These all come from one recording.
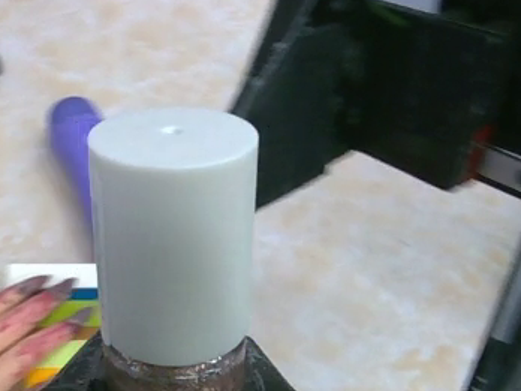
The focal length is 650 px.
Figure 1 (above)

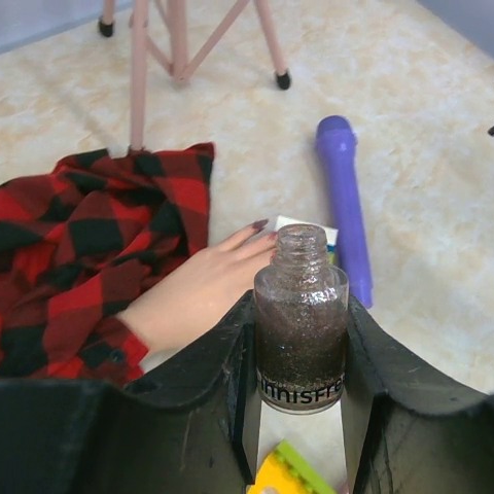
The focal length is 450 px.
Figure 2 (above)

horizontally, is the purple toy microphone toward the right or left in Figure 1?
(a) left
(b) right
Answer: a
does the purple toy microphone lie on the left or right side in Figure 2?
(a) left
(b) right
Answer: b
